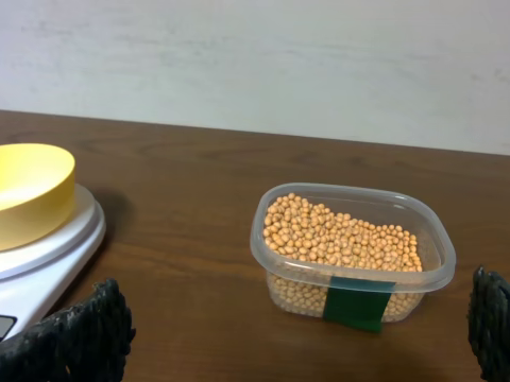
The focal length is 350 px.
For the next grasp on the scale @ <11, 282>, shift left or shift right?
My answer: left.

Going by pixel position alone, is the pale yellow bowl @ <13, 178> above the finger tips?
Yes.

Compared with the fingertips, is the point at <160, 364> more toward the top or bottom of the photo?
The point at <160, 364> is closer to the bottom edge than the fingertips.

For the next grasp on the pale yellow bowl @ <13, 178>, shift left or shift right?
My answer: left.

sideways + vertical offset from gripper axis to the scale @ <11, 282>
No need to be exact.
It's 9 inches left and 4 inches down in the gripper's frame.

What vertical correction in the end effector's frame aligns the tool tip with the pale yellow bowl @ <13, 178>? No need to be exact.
Move 2 inches down.

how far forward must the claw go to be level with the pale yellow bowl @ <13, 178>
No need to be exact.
9 inches from the fingertips.

